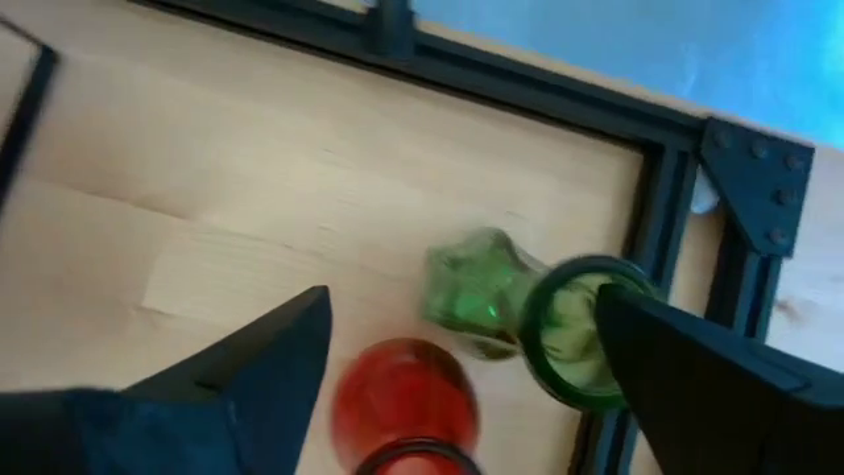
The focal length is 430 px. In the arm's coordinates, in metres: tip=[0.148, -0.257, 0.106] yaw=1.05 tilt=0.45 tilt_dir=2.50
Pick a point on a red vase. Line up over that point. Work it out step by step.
Red vase: at (405, 395)
Where the gripper would land: (428, 290)
Gap right in the image ≈ -0.013 m
Gap up in the image ≈ -0.037 m
Image right, in the arm's axes = (cos(yaw), sin(yaw)) = (cos(1.05), sin(1.05)) = (0.498, 0.867)
Image up, in the arm's axes = (-sin(yaw), cos(yaw)) = (-0.867, 0.498)
Move = gap right × image right + gap up × image up = -0.013 × (0.498, 0.867) + (-0.037) × (-0.867, 0.498) = (0.026, -0.030) m
New position = tip + move = (0.148, -0.257) + (0.026, -0.030) = (0.174, -0.287) m
Distance to move = √(0.026² + (-0.030)²) = 0.040 m
Lined up before moving (within 0.02 m)? 0.040 ≥ 0.02, so no
